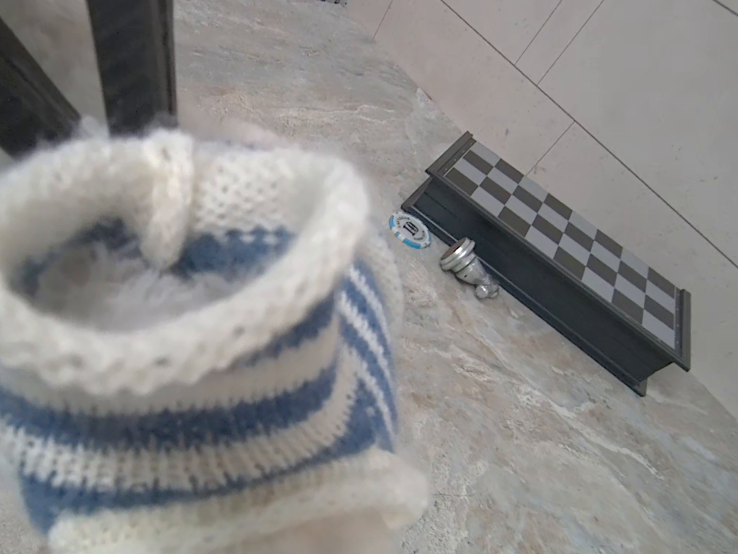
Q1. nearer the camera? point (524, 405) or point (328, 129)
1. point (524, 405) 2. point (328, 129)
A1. 1. point (524, 405)

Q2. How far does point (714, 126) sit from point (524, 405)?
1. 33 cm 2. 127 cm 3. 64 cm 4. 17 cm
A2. 1. 33 cm

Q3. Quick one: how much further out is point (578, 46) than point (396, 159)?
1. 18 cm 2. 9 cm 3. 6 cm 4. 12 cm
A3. 2. 9 cm

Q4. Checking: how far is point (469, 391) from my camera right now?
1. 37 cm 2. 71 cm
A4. 1. 37 cm

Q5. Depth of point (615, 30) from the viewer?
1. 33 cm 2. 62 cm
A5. 2. 62 cm

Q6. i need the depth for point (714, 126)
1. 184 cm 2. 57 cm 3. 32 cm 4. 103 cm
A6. 2. 57 cm

